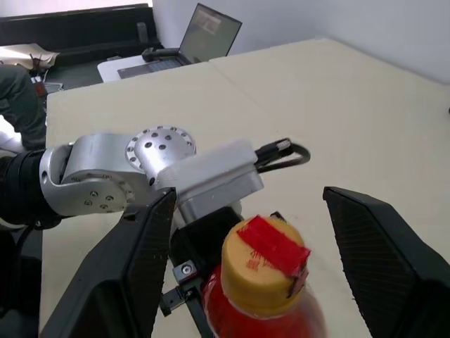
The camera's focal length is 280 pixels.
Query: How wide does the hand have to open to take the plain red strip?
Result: 0.011m
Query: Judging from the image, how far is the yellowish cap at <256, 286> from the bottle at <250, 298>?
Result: 0.006m
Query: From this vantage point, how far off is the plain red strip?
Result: 0.092m
